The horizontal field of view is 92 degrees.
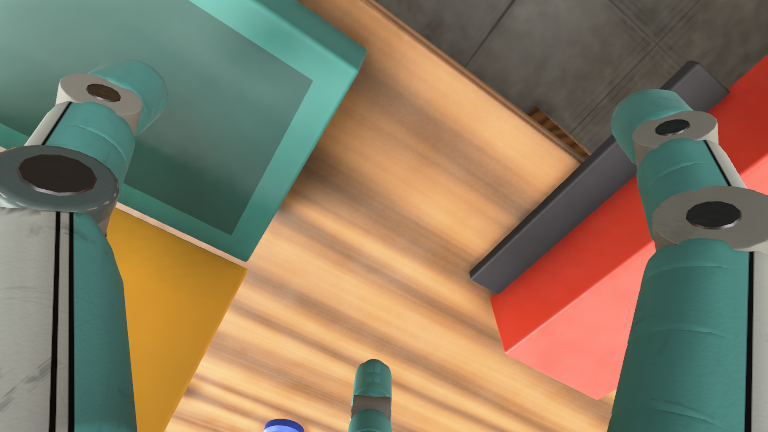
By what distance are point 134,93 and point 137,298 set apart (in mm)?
113

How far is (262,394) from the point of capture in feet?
1.367

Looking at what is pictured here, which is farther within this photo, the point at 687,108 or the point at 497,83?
the point at 497,83

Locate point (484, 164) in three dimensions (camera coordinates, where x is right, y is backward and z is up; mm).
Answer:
(70, -259, 36)

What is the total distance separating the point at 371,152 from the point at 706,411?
0.731ft

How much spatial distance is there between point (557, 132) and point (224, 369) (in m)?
0.790

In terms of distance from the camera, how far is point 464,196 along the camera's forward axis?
10.77 inches

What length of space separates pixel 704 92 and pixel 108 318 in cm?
29.7

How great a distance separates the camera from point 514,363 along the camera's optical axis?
0.373 metres

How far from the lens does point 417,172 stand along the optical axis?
0.867ft

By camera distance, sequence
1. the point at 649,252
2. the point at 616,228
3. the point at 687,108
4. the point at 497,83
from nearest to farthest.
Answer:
the point at 687,108 < the point at 649,252 < the point at 616,228 < the point at 497,83

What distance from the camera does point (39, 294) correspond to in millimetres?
61

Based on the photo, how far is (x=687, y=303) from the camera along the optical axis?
67 millimetres

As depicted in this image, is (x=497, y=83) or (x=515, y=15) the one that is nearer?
(x=515, y=15)

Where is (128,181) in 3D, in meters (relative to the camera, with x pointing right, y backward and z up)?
(-0.142, -0.207, 0.019)

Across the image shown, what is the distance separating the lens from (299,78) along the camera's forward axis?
0.174m

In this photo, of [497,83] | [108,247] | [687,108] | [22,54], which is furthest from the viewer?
[497,83]

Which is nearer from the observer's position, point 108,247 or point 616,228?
point 108,247

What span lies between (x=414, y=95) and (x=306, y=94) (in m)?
0.083

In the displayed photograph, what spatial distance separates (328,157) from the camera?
0.260 metres

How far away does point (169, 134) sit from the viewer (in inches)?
7.54

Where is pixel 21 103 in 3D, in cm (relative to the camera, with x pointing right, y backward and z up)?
(-18.0, -18.5, 5.6)
